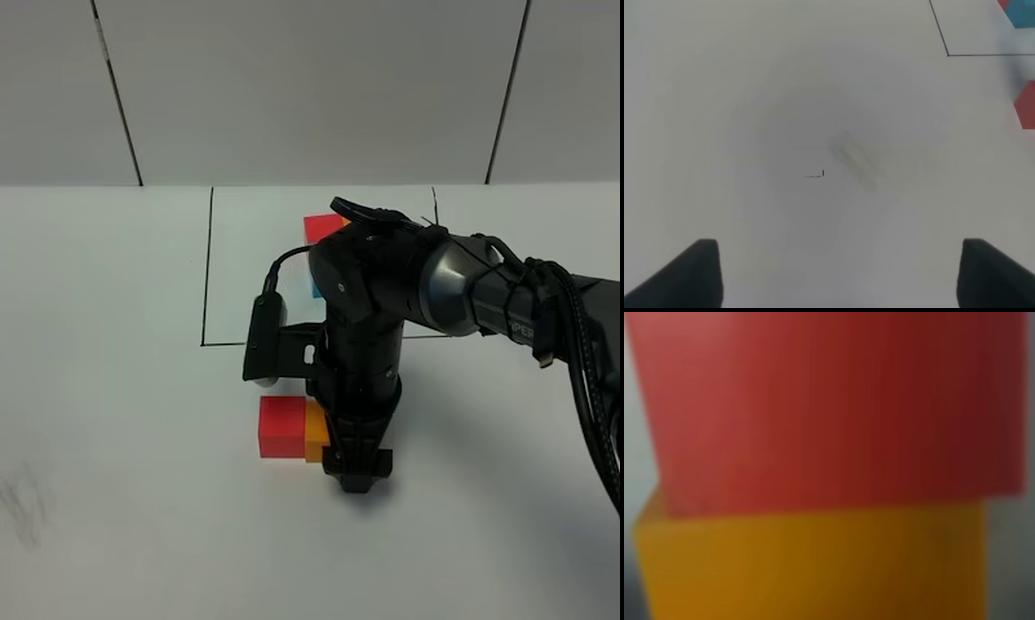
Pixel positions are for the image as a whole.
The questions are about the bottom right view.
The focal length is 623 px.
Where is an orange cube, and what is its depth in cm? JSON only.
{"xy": [811, 611], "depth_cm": 8.9}
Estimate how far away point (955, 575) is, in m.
0.087
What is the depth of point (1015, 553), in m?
0.123
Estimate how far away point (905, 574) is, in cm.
8.7
